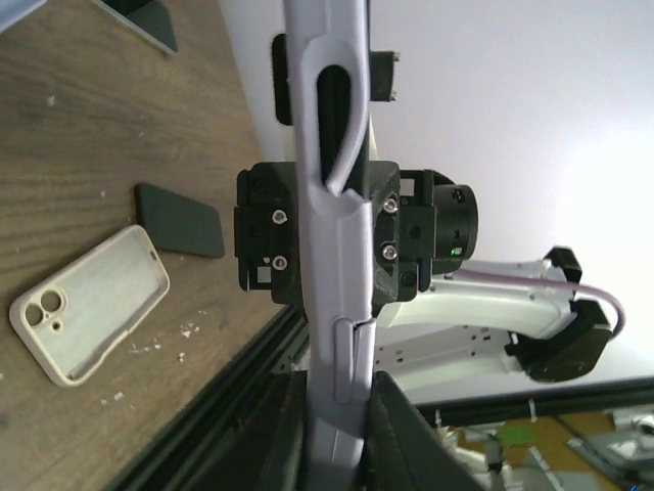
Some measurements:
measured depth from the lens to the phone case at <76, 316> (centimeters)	31.0
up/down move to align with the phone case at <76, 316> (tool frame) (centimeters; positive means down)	10.7
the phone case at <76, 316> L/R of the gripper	left
